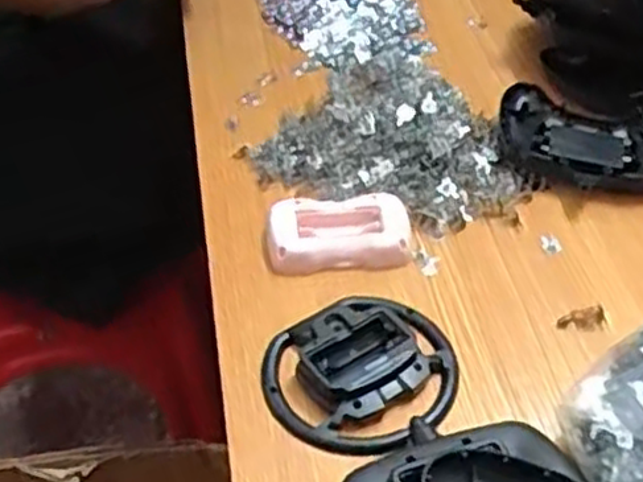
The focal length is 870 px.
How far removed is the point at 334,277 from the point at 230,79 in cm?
22.3

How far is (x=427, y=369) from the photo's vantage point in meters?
0.46

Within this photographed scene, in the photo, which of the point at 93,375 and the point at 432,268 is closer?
the point at 432,268

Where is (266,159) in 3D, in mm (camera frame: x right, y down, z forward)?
(-36, -54, 595)

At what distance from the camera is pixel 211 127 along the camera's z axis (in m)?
0.63

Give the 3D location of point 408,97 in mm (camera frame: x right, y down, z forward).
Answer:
(62, -100, 616)

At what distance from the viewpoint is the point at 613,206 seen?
56.5cm

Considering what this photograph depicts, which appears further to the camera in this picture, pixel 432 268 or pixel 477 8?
pixel 477 8

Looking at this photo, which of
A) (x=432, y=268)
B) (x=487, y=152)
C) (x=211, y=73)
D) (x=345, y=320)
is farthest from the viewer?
(x=211, y=73)

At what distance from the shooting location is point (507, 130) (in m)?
0.61

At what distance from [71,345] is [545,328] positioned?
0.53 m

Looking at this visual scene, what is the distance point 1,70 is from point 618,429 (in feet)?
1.66

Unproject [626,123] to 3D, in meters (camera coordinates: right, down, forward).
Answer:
(0.216, -0.082, 0.611)

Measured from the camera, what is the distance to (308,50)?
2.316 feet

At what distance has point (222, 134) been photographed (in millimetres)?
626

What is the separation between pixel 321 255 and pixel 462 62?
241mm

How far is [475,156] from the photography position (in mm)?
589

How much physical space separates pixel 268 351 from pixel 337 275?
71 mm

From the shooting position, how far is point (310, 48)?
708mm

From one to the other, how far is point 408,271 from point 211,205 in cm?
13.5

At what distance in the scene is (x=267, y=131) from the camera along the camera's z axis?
2.034 feet

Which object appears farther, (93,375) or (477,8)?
(93,375)

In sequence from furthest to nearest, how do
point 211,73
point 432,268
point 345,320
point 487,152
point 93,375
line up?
point 93,375 > point 211,73 > point 487,152 > point 432,268 > point 345,320
